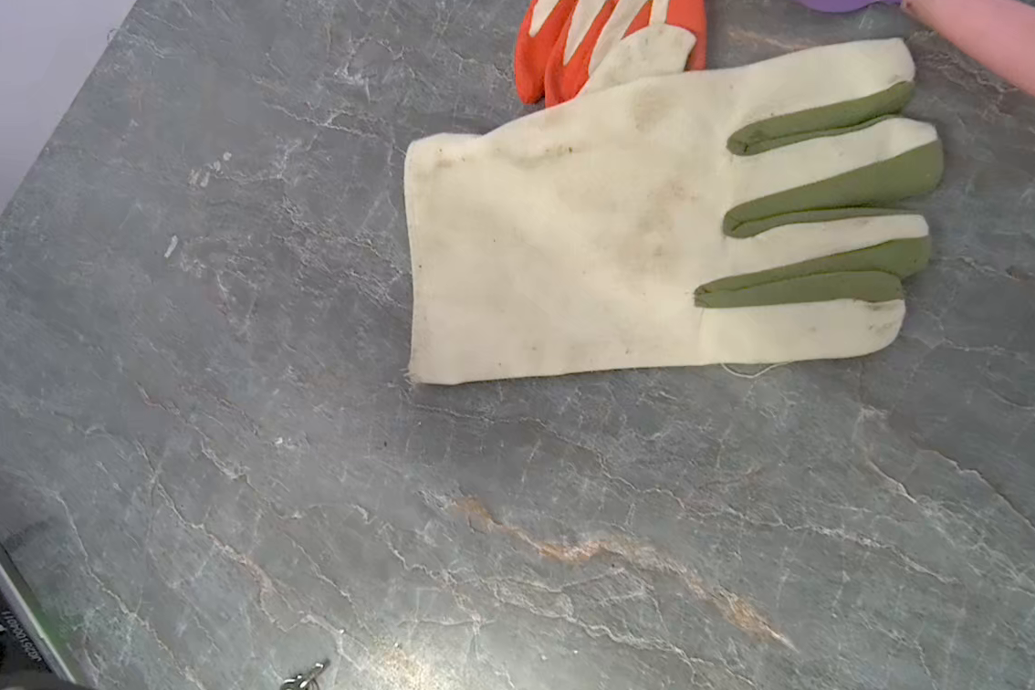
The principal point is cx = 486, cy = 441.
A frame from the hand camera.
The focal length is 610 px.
What would the coordinates of the white glove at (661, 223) be in the camera's reference frame (x right, y forward, z up), in centimetres? Answer: (7.9, 30.9, 9.9)
